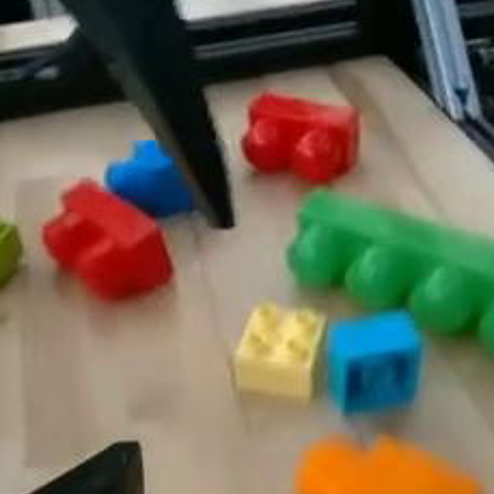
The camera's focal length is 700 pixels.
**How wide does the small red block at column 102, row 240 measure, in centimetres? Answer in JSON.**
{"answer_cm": 4.4}

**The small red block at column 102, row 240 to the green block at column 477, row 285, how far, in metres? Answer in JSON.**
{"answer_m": 0.173}

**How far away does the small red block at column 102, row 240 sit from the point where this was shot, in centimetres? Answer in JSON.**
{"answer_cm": 33.2}

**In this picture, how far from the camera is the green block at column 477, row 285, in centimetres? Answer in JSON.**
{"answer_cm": 29.6}

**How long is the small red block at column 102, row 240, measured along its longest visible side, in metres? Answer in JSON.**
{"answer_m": 0.062}

